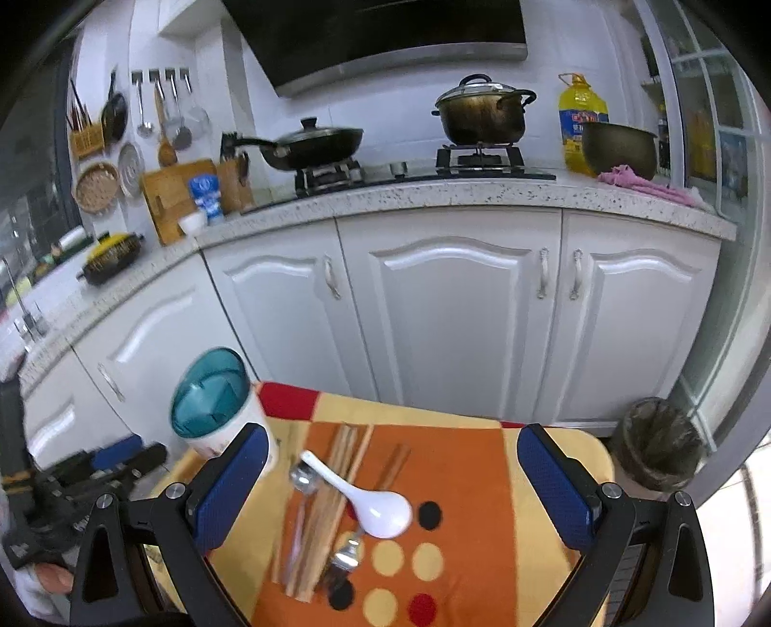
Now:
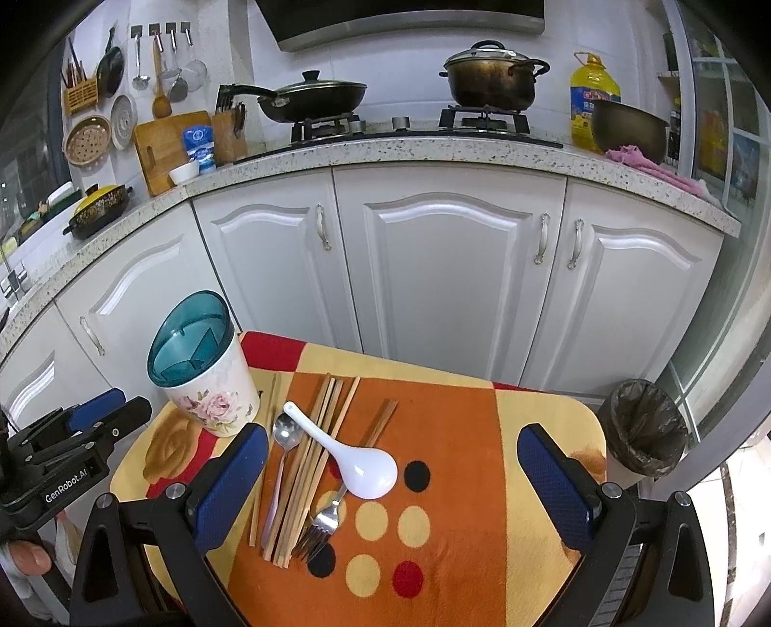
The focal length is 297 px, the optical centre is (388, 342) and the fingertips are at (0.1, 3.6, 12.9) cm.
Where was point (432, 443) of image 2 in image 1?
[443, 484]
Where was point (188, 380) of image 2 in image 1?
[210, 432]
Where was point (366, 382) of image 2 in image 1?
[380, 428]
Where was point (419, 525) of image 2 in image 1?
[432, 560]
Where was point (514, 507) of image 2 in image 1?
[523, 537]
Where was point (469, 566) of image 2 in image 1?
[480, 596]
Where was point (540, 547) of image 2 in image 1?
[550, 573]
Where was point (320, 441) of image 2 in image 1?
[337, 487]
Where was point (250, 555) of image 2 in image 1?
[273, 592]
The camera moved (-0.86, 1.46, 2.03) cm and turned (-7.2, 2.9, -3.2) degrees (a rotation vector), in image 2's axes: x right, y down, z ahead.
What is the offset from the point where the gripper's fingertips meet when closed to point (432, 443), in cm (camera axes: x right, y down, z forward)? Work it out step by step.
Match in image 1: (443, 484)
Lens distortion: too large to triangulate
Estimated depth ≈ 30.1 cm
Right of the camera ≈ 4.6 cm
Down from the camera ≈ 10.8 cm
From the fingertips = (right, down, depth) − fingertips = (4.6, 10.8, 30.1) − (0.1, 3.6, 12.9) = (4.5, 7.2, 17.2) cm
Between the fingers? no
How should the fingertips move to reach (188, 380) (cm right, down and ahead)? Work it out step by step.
Match in image 1: (210, 432)
Lens distortion: too large to triangulate
Estimated depth ≈ 24.2 cm
Right of the camera ≈ -19.6 cm
Down from the camera ≈ 3.7 cm
From the fingertips = (right, down, depth) − fingertips = (-19.6, 3.7, 24.2) − (0.1, 3.6, 12.9) = (-19.7, 0.1, 11.3) cm
Between the fingers? no
